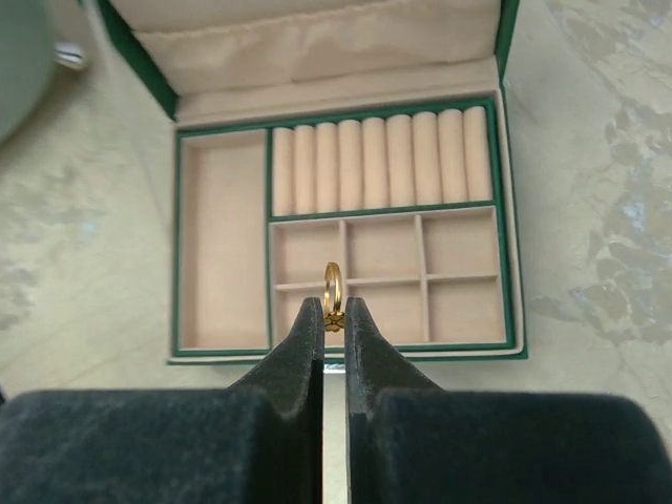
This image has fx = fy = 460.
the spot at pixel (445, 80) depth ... 29 cm
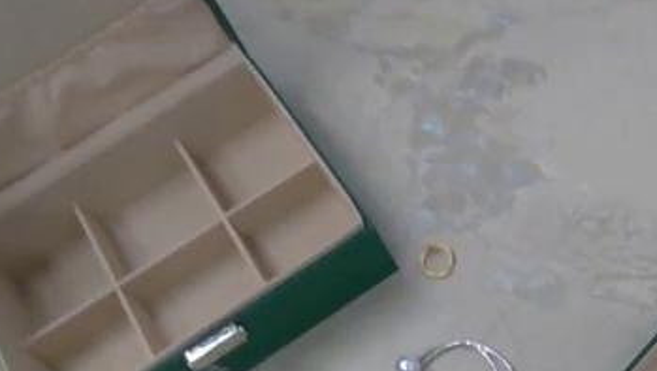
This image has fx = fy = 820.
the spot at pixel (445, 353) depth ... 49 cm
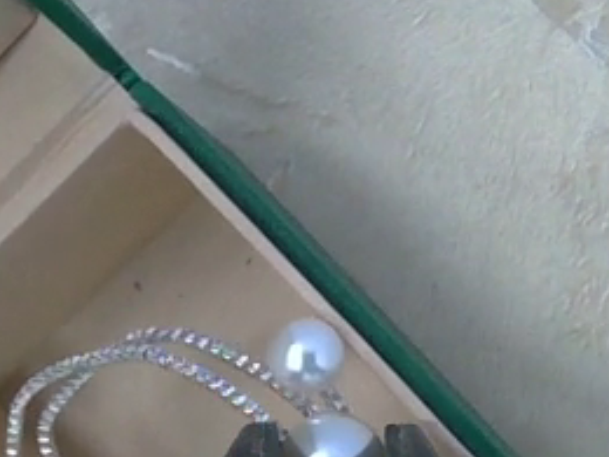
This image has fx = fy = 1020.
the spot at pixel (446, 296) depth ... 21 cm
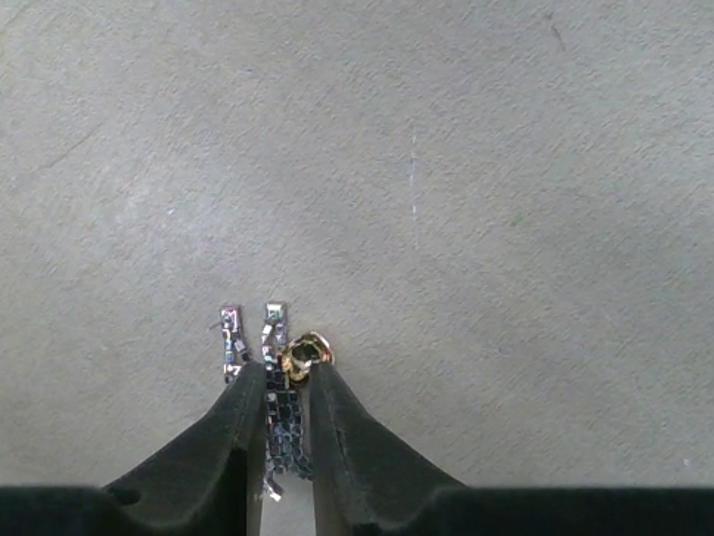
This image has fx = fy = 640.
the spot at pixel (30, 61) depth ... 15 cm
